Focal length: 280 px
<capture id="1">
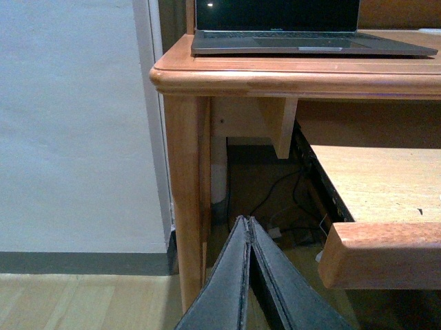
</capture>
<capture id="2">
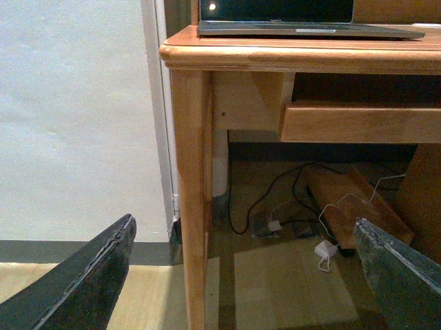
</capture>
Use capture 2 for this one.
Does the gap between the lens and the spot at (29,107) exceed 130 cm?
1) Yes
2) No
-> 2
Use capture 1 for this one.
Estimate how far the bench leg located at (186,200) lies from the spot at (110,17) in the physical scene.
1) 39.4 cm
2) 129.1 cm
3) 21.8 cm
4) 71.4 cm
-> 1
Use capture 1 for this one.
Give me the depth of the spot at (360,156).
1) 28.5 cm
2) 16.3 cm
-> 1
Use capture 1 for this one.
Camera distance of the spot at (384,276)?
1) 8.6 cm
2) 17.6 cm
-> 2
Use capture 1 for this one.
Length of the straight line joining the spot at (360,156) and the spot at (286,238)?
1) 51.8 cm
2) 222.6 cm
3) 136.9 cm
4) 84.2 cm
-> 4
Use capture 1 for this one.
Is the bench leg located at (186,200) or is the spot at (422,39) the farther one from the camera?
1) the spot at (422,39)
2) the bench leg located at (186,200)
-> 1
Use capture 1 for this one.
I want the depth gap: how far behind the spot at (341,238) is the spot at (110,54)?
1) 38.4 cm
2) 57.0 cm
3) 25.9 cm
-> 1
